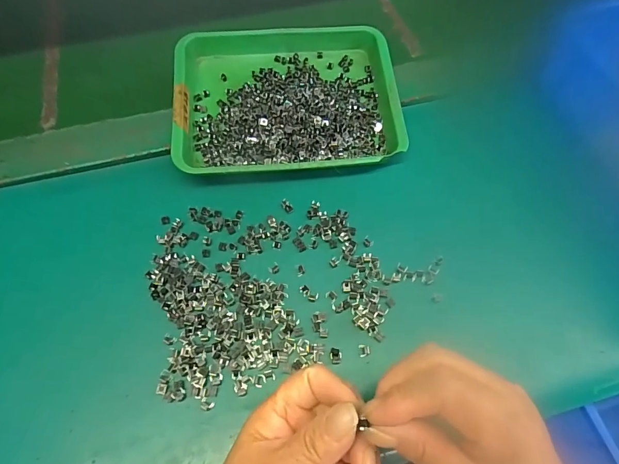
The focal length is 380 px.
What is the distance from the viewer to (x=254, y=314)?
29.1cm

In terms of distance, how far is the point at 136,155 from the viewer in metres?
0.36

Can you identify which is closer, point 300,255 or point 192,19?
point 300,255

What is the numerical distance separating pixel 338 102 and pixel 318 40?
0.298ft

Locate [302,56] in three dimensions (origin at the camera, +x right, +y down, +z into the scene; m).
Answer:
(-0.008, -0.189, 0.404)

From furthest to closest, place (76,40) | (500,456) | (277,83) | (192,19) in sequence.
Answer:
(192,19) → (76,40) → (277,83) → (500,456)

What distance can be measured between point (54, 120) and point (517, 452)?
1.579 ft

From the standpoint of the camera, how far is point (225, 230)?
329 mm

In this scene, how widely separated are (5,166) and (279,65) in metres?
0.28

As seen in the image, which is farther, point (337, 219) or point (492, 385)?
point (337, 219)

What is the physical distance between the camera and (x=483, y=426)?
0.540ft

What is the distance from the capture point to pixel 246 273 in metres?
0.31

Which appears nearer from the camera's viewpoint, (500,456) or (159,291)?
(500,456)

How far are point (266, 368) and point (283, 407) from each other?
0.06m

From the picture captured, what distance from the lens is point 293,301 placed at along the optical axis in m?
0.30

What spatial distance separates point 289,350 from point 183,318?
0.09 meters

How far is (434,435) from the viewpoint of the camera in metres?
0.18

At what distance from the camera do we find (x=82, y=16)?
49.8 centimetres

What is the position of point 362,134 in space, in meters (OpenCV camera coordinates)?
(0.053, -0.096, 0.370)

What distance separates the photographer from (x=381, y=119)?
37.8 centimetres

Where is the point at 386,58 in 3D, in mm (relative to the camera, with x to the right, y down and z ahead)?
(79, -179, 386)

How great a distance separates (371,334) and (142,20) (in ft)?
1.76

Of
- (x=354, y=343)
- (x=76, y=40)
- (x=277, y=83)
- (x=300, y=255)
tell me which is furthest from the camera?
(x=76, y=40)
